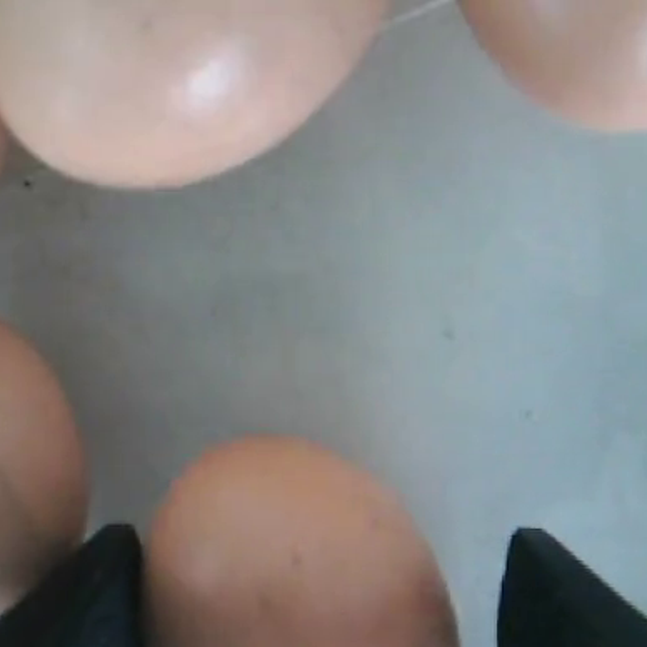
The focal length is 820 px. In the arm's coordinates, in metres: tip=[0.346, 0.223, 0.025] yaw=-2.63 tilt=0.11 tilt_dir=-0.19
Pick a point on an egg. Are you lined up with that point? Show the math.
Egg: pixel (294, 619)
Spot straight below the gripper: (329, 583)
Offset right in the image ≈ -0.003 m
Offset up in the image ≈ 0.009 m, after correcting for the viewing angle (in raw pixels, the point is below the landing spot)
Image right, in the arm's axes = (cos(yaw), sin(yaw)) = (cos(-2.63), sin(-2.63)) = (-0.872, -0.490)
Image up, in the arm's axes = (-sin(yaw), cos(yaw)) = (0.490, -0.872)
Move = offset right * image right + offset up * image up = -0.003 * (-0.872, -0.490) + 0.009 * (0.490, -0.872) = (0.007, -0.006) m
Target = tip + move = (0.346, 0.223) + (0.007, -0.006) = (0.353, 0.217) m
Length of the move = sqrt(0.007^2 + (-0.006)^2) = 0.009 m
Lined up (within 0.02 m)? 0.009 < 0.02, so yes
